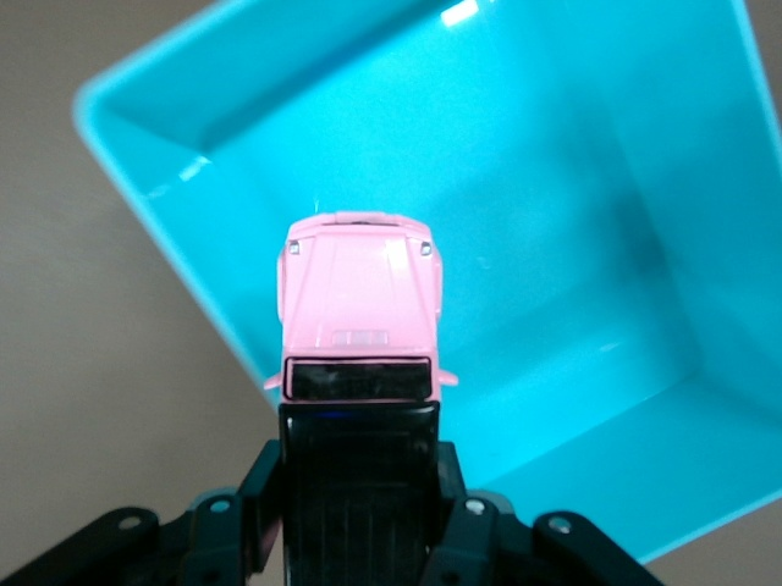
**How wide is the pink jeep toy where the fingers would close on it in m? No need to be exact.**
approximately 0.05 meters

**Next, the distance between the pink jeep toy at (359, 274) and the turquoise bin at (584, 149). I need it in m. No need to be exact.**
approximately 0.20 meters

